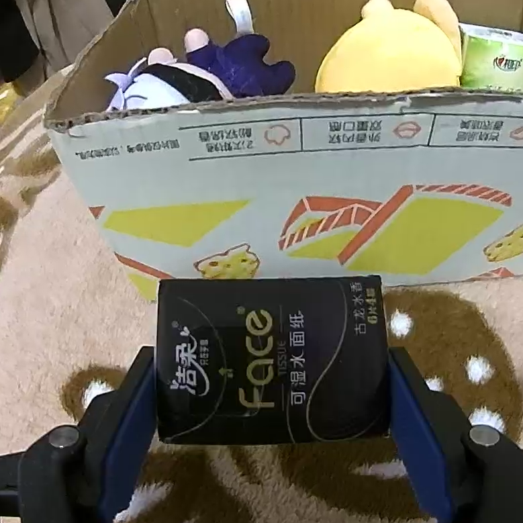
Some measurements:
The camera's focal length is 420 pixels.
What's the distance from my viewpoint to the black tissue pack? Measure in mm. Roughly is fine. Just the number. 106
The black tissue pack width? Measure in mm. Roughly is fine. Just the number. 63
